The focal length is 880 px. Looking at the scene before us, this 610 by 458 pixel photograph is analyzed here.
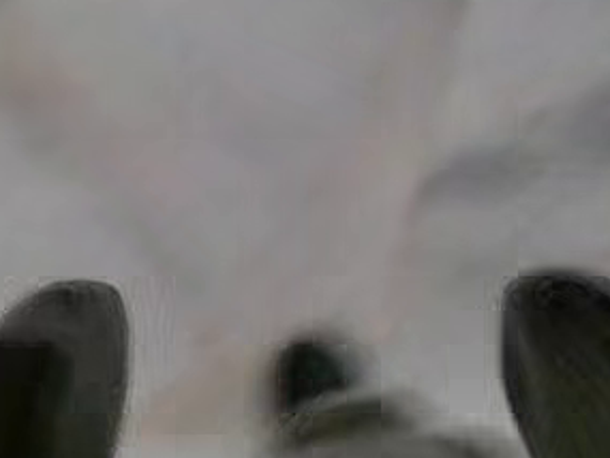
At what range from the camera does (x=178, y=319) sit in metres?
0.639

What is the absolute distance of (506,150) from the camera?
0.650 m

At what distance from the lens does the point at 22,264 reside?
64.6 centimetres

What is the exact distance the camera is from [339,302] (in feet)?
2.108

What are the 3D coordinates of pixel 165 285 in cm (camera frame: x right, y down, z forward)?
(-10.3, 4.2, 63.8)

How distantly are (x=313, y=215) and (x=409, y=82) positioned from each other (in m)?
0.121

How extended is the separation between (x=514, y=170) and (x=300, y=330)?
197mm

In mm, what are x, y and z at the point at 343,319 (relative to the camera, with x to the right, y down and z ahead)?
(28, 67, 642)

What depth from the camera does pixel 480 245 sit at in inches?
25.47

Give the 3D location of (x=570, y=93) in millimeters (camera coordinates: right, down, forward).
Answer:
(196, -100, 655)

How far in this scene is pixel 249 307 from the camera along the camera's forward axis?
641 millimetres

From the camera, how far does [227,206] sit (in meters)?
0.640

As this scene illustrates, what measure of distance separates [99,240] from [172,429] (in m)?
0.150

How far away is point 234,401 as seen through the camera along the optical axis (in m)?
0.642

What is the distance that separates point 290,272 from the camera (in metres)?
0.642
